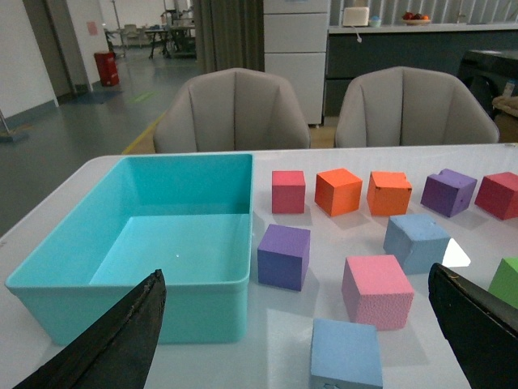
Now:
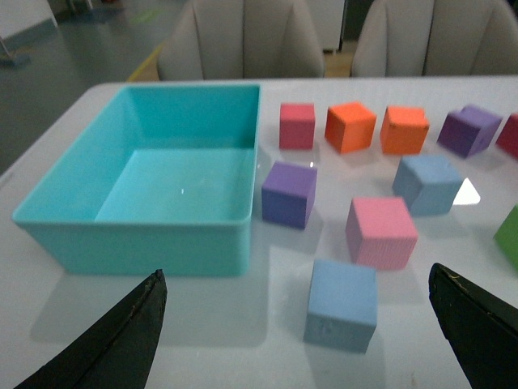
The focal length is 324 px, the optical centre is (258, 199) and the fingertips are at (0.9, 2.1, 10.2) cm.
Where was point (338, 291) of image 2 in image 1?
[340, 351]
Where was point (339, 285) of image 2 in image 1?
[341, 344]
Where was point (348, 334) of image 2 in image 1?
out of view
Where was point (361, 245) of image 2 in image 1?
[359, 303]
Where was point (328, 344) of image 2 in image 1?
out of view
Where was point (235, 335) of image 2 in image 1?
out of view
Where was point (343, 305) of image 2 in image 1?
[347, 366]
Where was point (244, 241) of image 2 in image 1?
[242, 302]
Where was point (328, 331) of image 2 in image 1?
out of view
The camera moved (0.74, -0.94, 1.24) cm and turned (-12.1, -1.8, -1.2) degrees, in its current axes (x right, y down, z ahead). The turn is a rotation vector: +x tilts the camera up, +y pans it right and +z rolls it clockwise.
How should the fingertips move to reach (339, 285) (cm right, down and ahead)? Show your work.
In image 1: (341, 344)
Lens distortion: small, but the point shifts too little to triangulate reliably
Depth by eye: about 29.2 cm
Right of the camera = (x - centre x) * depth / focal length = (339 - 258) * 29.2 / 324 = 7.3 cm
Down from the camera = (y - centre y) * depth / focal length = (285 - 199) * 29.2 / 324 = 7.8 cm
From the fingertips = (right, down, depth) - fingertips = (7.3, 7.8, 29.2) - (0.9, 2.1, 10.2) = (6.4, 5.7, 19.0) cm
Between the fingers? no
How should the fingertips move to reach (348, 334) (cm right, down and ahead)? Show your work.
In image 1: out of view, so can't triangulate
Depth by eye: about 28.4 cm
Right of the camera = (x - centre x) * depth / focal length = (348 - 258) * 28.4 / 324 = 7.9 cm
Down from the camera = (y - centre y) * depth / focal length = (334 - 199) * 28.4 / 324 = 11.8 cm
From the fingertips = (right, down, depth) - fingertips = (7.9, 11.8, 28.4) - (0.9, 2.1, 10.2) = (7.0, 9.7, 18.2) cm
Between the fingers? no
